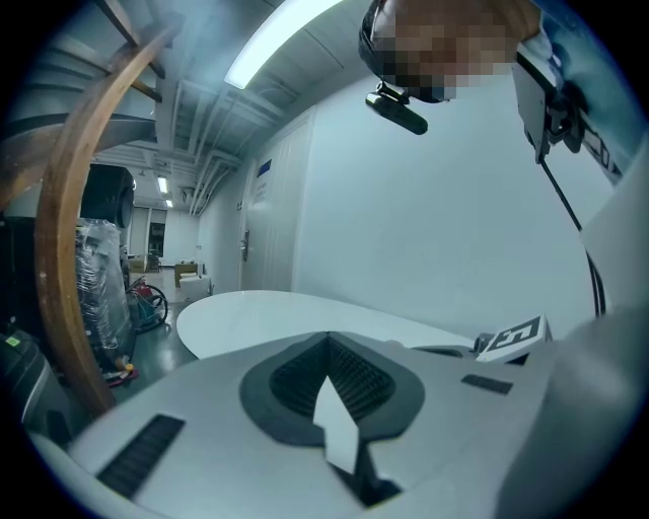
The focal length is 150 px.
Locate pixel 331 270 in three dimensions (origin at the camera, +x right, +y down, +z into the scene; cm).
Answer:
(2.0, 4.9, 70.3)

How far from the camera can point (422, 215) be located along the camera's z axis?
1.518ft

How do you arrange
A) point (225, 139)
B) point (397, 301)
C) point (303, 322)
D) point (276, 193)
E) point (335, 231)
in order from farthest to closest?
point (225, 139) → point (276, 193) → point (335, 231) → point (397, 301) → point (303, 322)

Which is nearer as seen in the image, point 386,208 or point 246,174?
point 386,208

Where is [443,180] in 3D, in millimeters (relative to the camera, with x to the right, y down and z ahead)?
(393, -265, 409)

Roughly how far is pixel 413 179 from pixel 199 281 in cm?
311.8

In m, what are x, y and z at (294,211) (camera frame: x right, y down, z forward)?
(-0.190, -0.285, 0.873)

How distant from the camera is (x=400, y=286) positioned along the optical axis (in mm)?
512

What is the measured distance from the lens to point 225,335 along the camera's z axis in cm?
32.1

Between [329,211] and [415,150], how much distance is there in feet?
1.467

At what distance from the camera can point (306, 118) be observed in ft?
2.707

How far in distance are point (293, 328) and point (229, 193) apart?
200.7 centimetres

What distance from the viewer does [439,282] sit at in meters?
0.429

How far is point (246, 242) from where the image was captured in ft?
4.252

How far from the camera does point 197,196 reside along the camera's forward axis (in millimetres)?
2282

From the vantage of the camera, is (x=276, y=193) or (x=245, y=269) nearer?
(x=276, y=193)

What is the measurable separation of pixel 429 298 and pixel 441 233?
217mm

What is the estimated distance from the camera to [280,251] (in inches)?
37.57

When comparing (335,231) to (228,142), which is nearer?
(335,231)

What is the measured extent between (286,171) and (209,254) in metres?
2.313

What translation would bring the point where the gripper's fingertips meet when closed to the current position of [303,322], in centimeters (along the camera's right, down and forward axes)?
(-7.8, 14.0, 33.4)

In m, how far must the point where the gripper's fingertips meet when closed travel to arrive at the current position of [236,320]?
0.414

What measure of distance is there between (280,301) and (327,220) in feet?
1.385

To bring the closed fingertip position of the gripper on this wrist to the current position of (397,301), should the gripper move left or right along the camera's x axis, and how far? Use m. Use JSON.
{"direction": "right", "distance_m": 0.246}

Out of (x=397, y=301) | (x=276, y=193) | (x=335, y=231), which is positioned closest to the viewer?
(x=397, y=301)

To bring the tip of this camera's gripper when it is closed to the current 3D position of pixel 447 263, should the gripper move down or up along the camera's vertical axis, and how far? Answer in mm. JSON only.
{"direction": "up", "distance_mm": 42}

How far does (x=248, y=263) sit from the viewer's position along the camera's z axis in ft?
4.145
